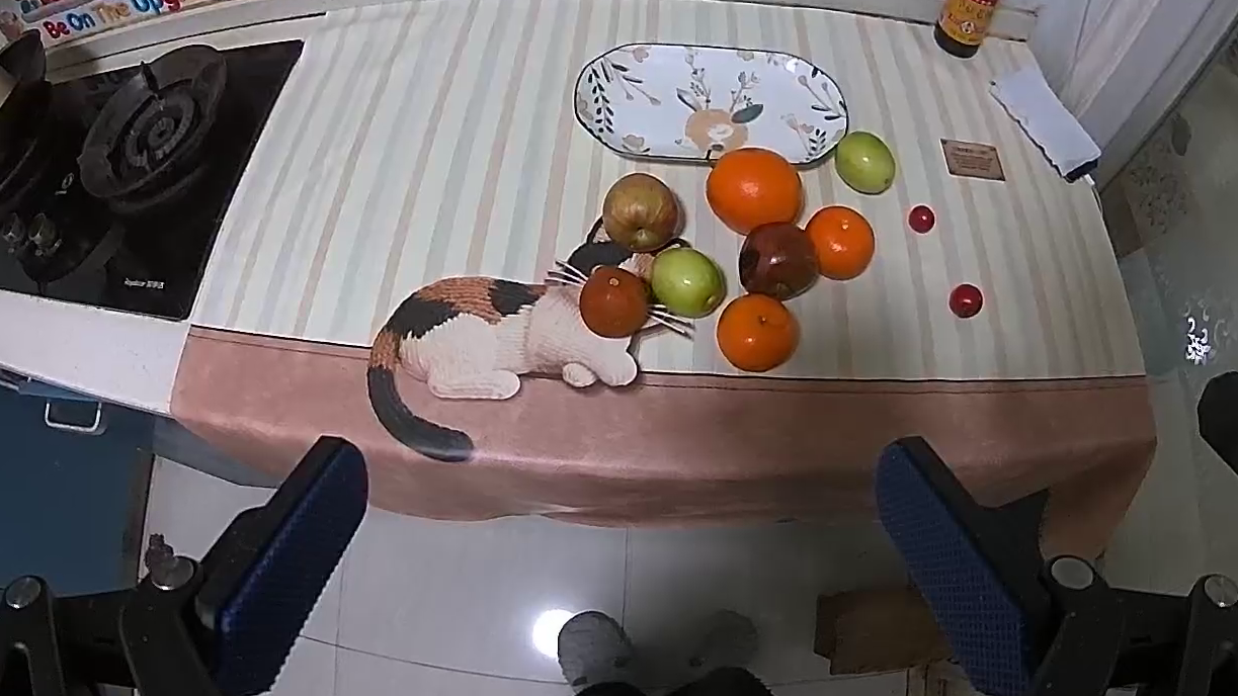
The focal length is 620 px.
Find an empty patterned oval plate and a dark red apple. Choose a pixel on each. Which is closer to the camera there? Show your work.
Empty patterned oval plate: pixel (636, 87), depth ≈ 63.3 cm
Dark red apple: pixel (776, 259), depth ≈ 47.6 cm
Depths: 47.6 < 63.3
Answer: dark red apple
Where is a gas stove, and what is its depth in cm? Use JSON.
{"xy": [109, 169], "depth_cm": 58.6}
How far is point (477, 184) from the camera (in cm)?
58.9
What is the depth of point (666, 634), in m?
1.028
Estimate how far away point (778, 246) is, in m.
0.479
